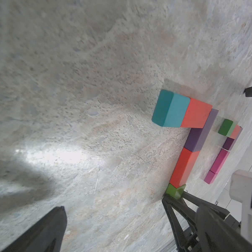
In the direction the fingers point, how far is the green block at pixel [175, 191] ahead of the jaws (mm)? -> 94 millimeters
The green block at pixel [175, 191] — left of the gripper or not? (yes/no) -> No
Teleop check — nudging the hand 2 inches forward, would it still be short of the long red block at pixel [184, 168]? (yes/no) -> Yes
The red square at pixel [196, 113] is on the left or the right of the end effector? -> Right
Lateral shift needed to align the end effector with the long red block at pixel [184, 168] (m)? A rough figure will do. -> Right by 0.08 meters
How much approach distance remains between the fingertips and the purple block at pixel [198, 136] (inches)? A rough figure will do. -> 4 inches
